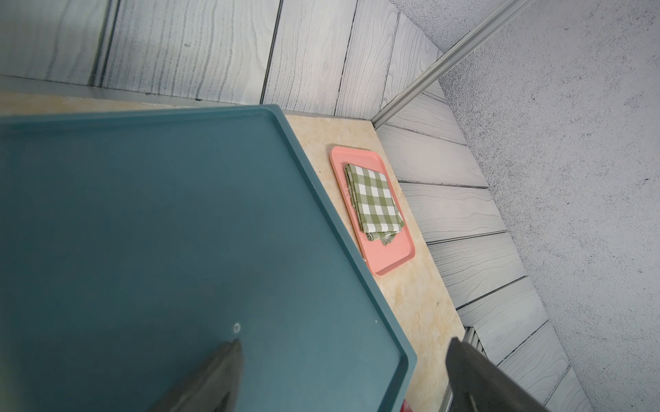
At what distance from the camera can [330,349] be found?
0.131 meters

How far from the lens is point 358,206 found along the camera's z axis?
534mm

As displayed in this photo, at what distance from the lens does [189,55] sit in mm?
313

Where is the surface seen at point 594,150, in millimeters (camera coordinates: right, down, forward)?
(574, -140, 514)

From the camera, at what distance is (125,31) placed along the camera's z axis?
25.5cm

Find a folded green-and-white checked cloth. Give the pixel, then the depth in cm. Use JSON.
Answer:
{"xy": [375, 203], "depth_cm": 58.0}

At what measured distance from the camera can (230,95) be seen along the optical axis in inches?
15.76

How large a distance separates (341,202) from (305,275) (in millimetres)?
387

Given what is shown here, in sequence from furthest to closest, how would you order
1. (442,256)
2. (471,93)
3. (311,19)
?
(442,256) → (471,93) → (311,19)

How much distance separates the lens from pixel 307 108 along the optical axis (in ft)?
1.825

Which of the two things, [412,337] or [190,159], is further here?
[412,337]

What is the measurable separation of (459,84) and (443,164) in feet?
0.675

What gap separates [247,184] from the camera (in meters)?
0.131

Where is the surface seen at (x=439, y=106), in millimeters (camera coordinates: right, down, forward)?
(302, -301, 675)

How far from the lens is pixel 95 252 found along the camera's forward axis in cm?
8.3

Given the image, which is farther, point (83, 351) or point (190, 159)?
point (190, 159)

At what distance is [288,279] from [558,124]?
2.371ft

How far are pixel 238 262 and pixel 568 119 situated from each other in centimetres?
74.8

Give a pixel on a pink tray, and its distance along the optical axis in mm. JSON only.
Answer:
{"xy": [389, 256], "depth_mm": 569}
